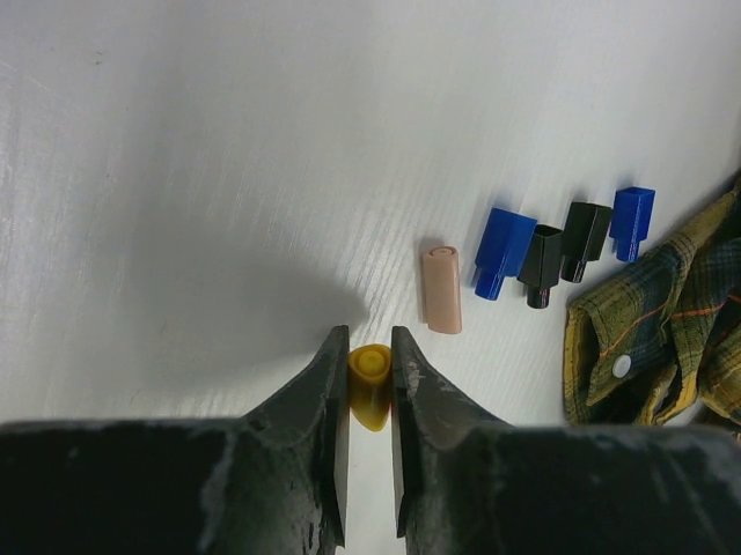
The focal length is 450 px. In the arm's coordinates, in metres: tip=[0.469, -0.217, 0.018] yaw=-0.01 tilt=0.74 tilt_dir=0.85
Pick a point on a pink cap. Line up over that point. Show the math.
Pink cap: at (441, 259)
Going straight down, the gripper lands at: (363, 329)
Error right in the image ~ 0.027 m
Error up in the image ~ 0.022 m
Image right, in the arm's axes = (cos(yaw), sin(yaw)) = (cos(-0.01), sin(-0.01)) = (1.000, -0.010)
Image up, in the arm's axes = (-sin(yaw), cos(yaw)) = (0.010, 1.000)
Move = error right * image right + error up * image up = 0.027 * (1.000, -0.010) + 0.022 * (0.010, 1.000) = (0.027, 0.022) m
Target = tip + move = (0.469, -0.217) + (0.027, 0.022) = (0.496, -0.195) m
Length of the move = sqrt(0.027**2 + 0.022**2) = 0.035 m
Lined up to begin with (within 0.02 m)? 0.035 >= 0.02, so no
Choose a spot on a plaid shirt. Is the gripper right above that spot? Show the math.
Plaid shirt: at (667, 312)
Going straight down, the gripper lands at: (363, 329)
Error right in the image ~ 0.173 m
Error up in the image ~ -0.029 m, ignoring height (the point only appears above the landing spot because of the viewpoint)
Image right, in the arm's axes = (cos(yaw), sin(yaw)) = (cos(-0.01), sin(-0.01)) = (1.000, -0.010)
Image up, in the arm's axes = (-sin(yaw), cos(yaw)) = (0.010, 1.000)
Move = error right * image right + error up * image up = 0.173 * (1.000, -0.010) + (-0.029) * (0.010, 1.000) = (0.173, -0.031) m
Target = tip + move = (0.469, -0.217) + (0.173, -0.031) = (0.642, -0.248) m
Length of the move = sqrt(0.173**2 + (-0.031)**2) = 0.176 m
Lined up (within 0.02 m)? 0.176 >= 0.02, so no
